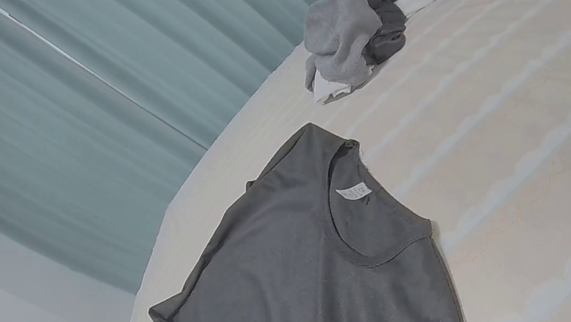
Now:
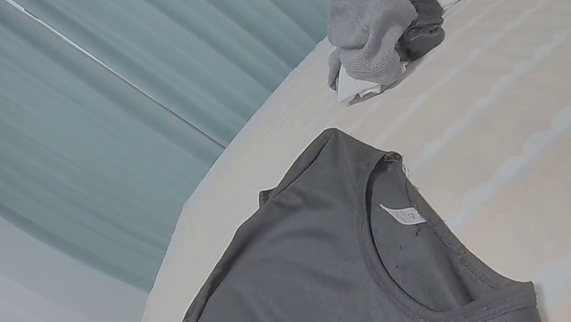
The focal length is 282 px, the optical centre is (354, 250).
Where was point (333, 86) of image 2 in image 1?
[309, 88]
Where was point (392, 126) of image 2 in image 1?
[358, 120]
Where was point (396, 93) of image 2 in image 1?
[363, 92]
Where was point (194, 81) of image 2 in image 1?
[176, 85]
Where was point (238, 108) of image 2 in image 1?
[218, 111]
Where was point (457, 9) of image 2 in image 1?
[417, 17]
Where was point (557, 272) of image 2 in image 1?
[475, 212]
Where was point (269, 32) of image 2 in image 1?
[249, 36]
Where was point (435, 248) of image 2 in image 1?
[389, 206]
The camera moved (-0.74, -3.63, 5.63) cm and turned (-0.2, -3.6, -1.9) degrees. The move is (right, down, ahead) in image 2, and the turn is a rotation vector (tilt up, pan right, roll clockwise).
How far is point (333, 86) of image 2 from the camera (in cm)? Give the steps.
Same point in image 1: (309, 88)
Lens distortion: too large to triangulate
Depth ~ 48.4 cm
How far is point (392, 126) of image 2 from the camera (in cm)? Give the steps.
Same point in image 1: (358, 120)
Lens distortion: too large to triangulate
Depth ~ 29.6 cm
